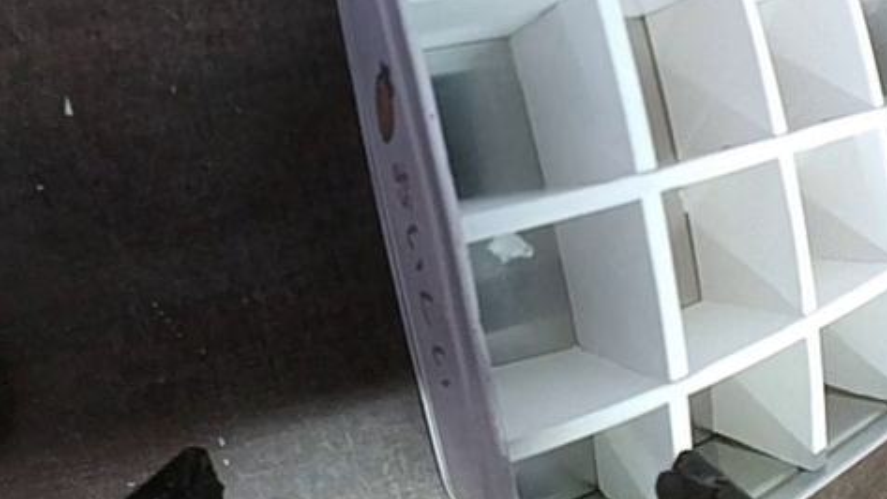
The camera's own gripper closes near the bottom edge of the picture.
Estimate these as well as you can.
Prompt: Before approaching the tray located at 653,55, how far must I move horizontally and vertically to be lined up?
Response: right: 64mm and up: 41mm

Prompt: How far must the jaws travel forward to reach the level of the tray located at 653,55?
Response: 118mm

